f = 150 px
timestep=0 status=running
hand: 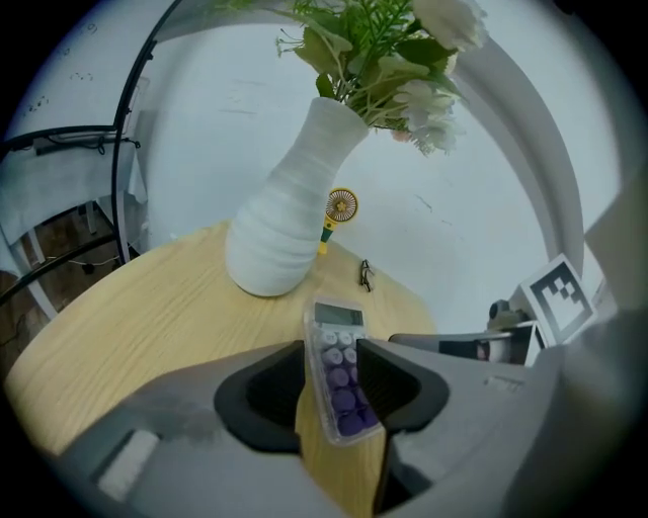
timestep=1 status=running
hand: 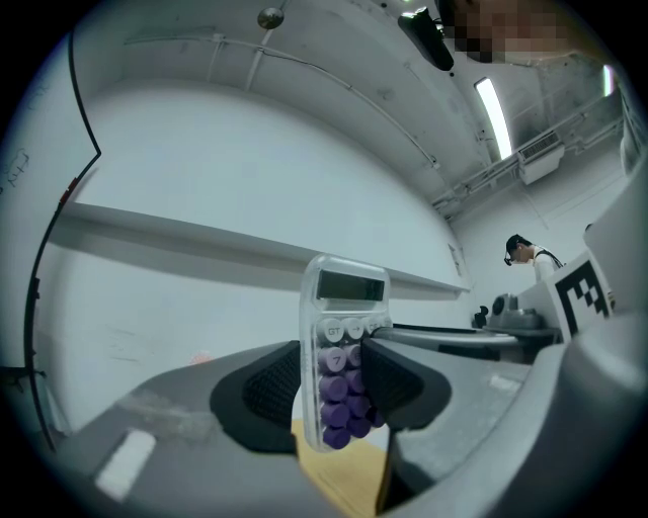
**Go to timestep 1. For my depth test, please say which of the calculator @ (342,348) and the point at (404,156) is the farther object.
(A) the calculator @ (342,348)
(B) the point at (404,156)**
(B)

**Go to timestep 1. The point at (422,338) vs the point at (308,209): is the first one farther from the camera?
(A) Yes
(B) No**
(B)

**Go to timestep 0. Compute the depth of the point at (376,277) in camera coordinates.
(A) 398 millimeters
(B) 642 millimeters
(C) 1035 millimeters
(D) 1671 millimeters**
(A)

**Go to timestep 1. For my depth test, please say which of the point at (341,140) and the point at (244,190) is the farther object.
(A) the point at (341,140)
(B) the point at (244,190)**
(A)

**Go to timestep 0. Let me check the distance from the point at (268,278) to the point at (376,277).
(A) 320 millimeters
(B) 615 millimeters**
(A)

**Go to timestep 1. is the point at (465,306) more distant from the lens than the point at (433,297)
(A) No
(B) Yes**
(B)

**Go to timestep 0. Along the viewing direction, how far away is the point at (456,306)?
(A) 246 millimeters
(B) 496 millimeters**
(B)

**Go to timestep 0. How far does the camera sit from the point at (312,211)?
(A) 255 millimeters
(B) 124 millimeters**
(B)

